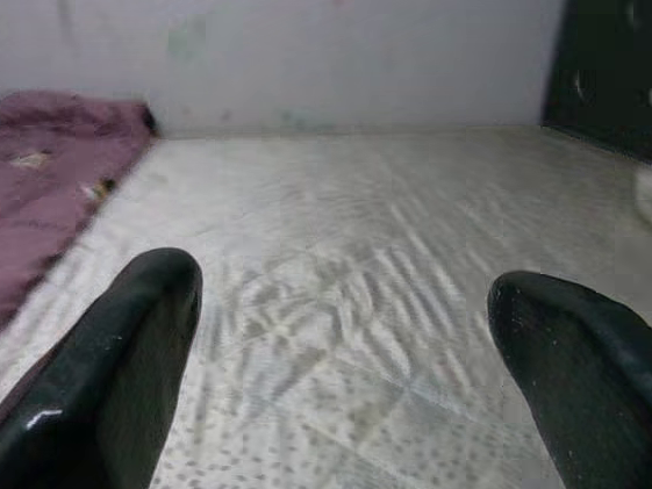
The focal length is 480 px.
Measured from the camera, pixel (x=56, y=271) is 0.71 meters away.
Of pixel (x=528, y=396) and pixel (x=432, y=434), the lower depth value goes to pixel (x=528, y=396).
Between pixel (x=590, y=470) and pixel (x=222, y=215), the one more in the foreground is pixel (x=590, y=470).
Depth-wise, of pixel (x=291, y=440) and pixel (x=317, y=167), the nearer is pixel (x=291, y=440).
